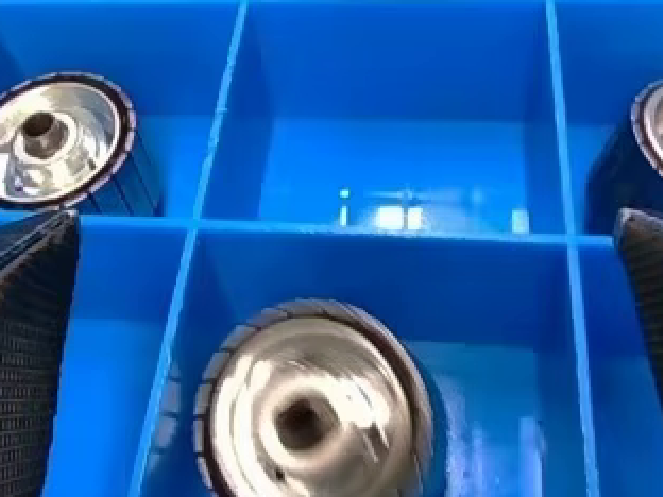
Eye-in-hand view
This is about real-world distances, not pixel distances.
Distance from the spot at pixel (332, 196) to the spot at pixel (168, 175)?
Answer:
3.4 cm
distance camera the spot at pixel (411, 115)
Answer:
I'd estimate 17.8 cm.
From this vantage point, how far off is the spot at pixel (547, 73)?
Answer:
I'd say 14.8 cm.
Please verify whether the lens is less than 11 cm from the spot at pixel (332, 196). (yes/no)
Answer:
no
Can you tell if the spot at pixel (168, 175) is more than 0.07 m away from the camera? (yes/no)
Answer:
yes
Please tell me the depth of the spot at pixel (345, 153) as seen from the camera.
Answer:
Looks like 17.7 cm.
